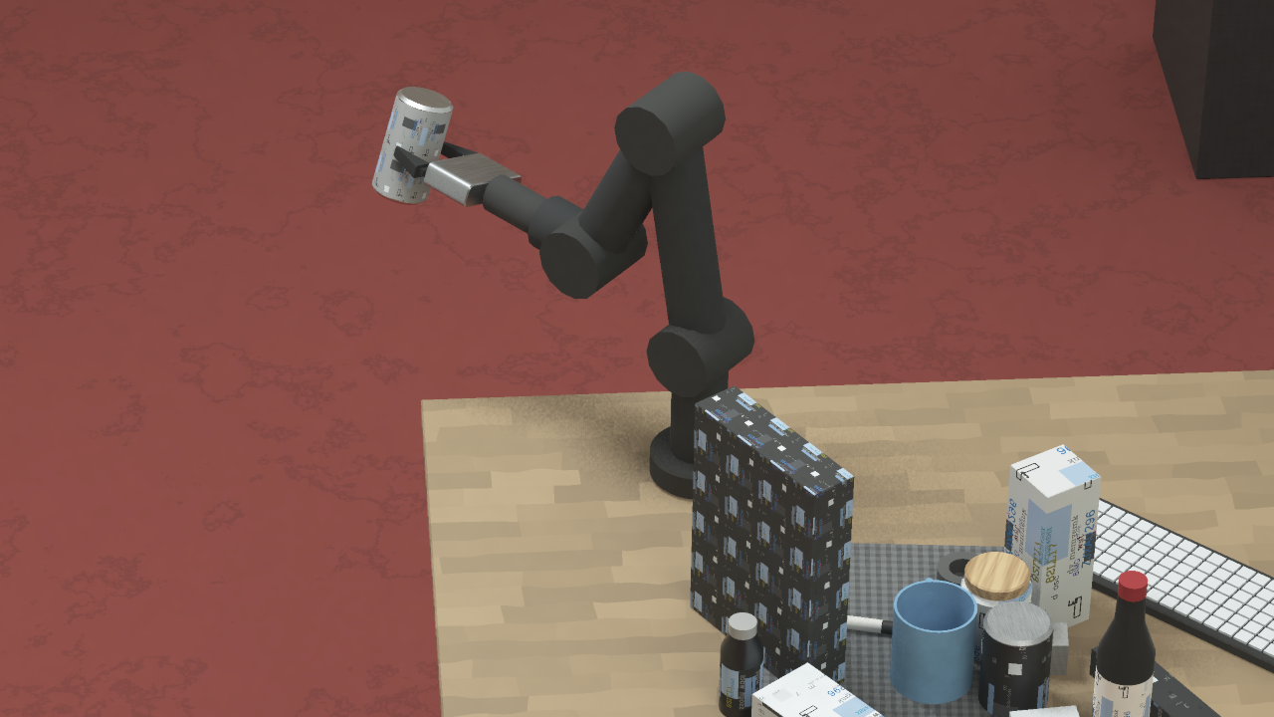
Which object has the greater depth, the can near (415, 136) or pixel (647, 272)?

Pixel (647, 272)

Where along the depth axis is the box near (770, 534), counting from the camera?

5.0 metres

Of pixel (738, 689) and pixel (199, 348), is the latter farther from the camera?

Yes

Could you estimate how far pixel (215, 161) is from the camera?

7.1 metres

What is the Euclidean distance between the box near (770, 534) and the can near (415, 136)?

0.7 metres

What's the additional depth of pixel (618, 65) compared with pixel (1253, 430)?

1.8 metres

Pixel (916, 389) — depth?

5.6 metres

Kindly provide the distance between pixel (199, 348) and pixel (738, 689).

1.8 metres

